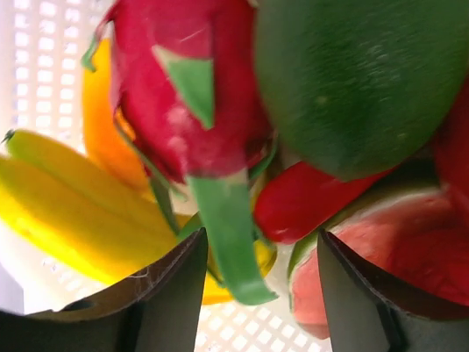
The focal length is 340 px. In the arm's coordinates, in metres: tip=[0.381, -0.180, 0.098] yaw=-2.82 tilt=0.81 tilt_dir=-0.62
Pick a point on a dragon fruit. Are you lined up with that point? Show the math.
Dragon fruit: pixel (175, 84)
Spot straight below the gripper: (268, 234)
Error right in the image ≈ -0.032 m
Error up in the image ≈ 0.065 m
Image right, in the arm's axes = (cos(yaw), sin(yaw)) = (cos(-2.82), sin(-2.82)) = (-0.949, -0.316)
Image up, in the arm's axes = (-sin(yaw), cos(yaw)) = (0.316, -0.949)
Move = error right * image right + error up * image up = -0.032 * (-0.949, -0.316) + 0.065 * (0.316, -0.949) = (0.051, -0.052) m
New position = tip + move = (0.381, -0.180) + (0.051, -0.052) = (0.432, -0.232) m
Distance to move = sqrt(0.051^2 + (-0.052)^2) = 0.073 m
Lined up (within 0.02 m)? 0.073 >= 0.02, so no
